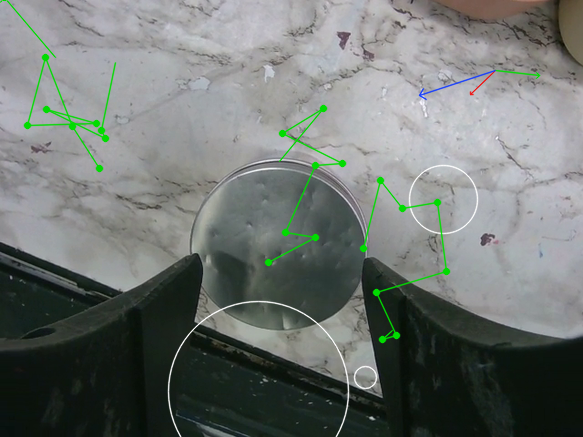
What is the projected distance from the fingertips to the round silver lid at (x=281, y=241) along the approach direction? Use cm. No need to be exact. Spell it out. Two centimetres.
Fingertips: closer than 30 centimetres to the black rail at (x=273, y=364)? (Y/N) Y.
